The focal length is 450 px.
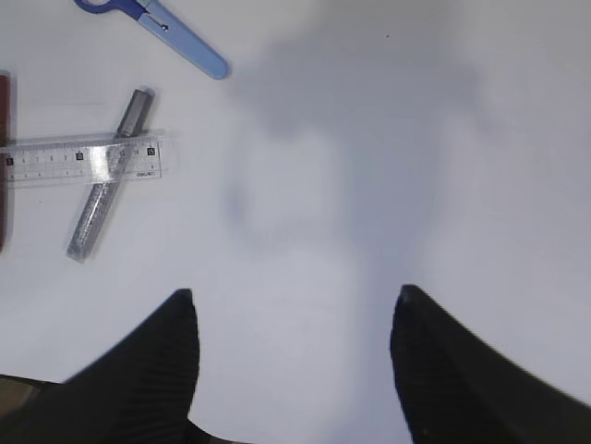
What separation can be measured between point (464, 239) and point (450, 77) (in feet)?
0.366

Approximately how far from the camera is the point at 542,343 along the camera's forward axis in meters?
0.323

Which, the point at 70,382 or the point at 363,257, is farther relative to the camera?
the point at 363,257

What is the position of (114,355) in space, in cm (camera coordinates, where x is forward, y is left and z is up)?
(8.5, 3.4, -2.8)

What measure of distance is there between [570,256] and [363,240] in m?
0.142

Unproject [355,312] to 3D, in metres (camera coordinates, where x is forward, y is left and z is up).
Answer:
(0.329, -0.042, -0.078)

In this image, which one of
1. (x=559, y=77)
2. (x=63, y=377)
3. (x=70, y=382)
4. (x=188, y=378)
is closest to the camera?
(x=70, y=382)

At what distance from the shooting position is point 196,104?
1.053 ft

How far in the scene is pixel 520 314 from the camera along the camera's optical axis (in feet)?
1.055

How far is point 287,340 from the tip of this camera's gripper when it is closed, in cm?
22.5

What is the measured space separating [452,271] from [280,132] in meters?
0.156

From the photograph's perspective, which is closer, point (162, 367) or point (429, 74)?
point (162, 367)

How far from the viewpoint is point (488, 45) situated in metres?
0.305

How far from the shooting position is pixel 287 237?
32.6 centimetres

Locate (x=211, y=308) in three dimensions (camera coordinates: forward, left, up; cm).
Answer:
(33.5, 6.4, -7.7)

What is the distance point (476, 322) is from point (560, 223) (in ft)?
0.292

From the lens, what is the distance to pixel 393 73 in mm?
311

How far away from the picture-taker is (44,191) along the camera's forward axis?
0.334 m

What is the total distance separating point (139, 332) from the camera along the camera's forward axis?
0.093 meters

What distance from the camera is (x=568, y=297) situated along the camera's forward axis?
1.045 ft

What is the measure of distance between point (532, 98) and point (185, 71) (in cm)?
23.8

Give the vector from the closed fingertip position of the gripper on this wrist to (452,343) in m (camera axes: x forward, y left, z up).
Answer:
(-0.033, -0.031, -0.001)

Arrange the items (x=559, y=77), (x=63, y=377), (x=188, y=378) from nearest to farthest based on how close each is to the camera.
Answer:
1. (x=188, y=378)
2. (x=559, y=77)
3. (x=63, y=377)

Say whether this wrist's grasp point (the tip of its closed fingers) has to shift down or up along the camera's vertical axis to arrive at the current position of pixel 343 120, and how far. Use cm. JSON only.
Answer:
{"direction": "up", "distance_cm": 8.4}

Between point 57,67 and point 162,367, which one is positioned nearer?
point 162,367

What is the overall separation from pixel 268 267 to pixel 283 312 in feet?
0.113

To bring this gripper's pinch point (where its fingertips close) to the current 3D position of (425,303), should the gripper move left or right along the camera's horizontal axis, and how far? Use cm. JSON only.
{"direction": "right", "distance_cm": 3.1}
